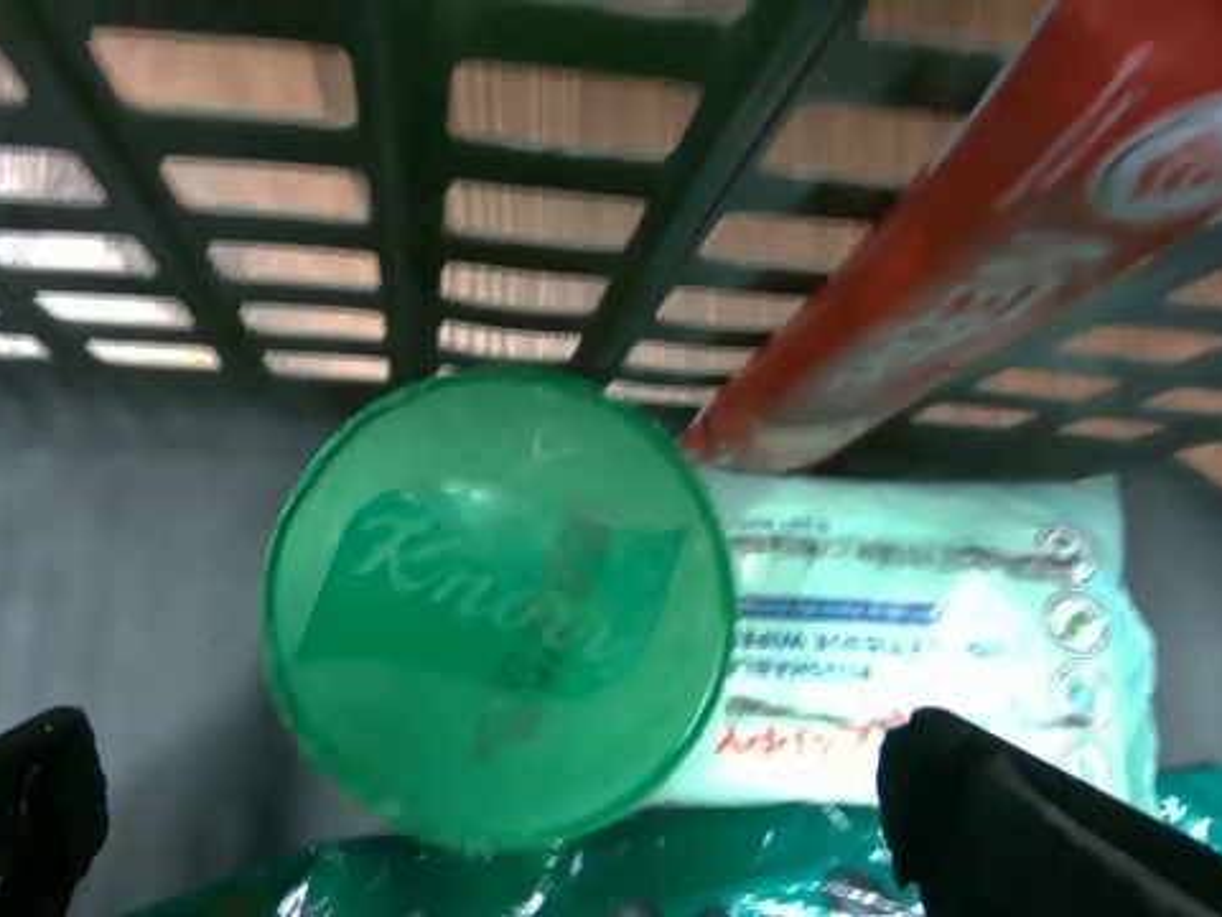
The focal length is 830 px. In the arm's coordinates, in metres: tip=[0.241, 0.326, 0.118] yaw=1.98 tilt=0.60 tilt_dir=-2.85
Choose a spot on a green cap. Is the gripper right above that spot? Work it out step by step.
Green cap: at (497, 582)
Where the gripper would land: (487, 732)
Offset right in the image ≈ 0.001 m
Offset up in the image ≈ 0.019 m
Image right, in the arm's axes = (cos(yaw), sin(yaw)) = (cos(1.98), sin(1.98)) = (-0.398, 0.917)
Image up, in the arm's axes = (-sin(yaw), cos(yaw)) = (-0.917, -0.398)
Move = offset right × image right + offset up × image up = 0.001 × (-0.398, 0.917) + 0.019 × (-0.917, -0.398) = (-0.018, -0.007) m
New position = tip + move = (0.241, 0.326) + (-0.018, -0.007) = (0.223, 0.319) m
Distance to move = √((-0.018)² + (-0.007)²) = 0.019 m
Lined up (within 0.02 m)? 0.019 < 0.02, so yes
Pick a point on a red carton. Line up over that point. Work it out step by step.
Red carton: at (1144, 118)
Where the gripper would land: (487, 732)
Offset right in the image ≈ 0.049 m
Offset up in the image ≈ 0.058 m
Image right, in the arm's axes = (cos(yaw), sin(yaw)) = (cos(1.98), sin(1.98)) = (-0.398, 0.917)
Image up, in the arm's axes = (-sin(yaw), cos(yaw)) = (-0.917, -0.398)
Move = offset right × image right + offset up × image up = 0.049 × (-0.398, 0.917) + 0.058 × (-0.917, -0.398) = (-0.073, 0.022) m
New position = tip + move = (0.241, 0.326) + (-0.073, 0.022) = (0.168, 0.348) m
Distance to move = √((-0.073)² + 0.022²) = 0.076 m
Lined up already (within 0.02 m)? 0.076 ≥ 0.02, so no
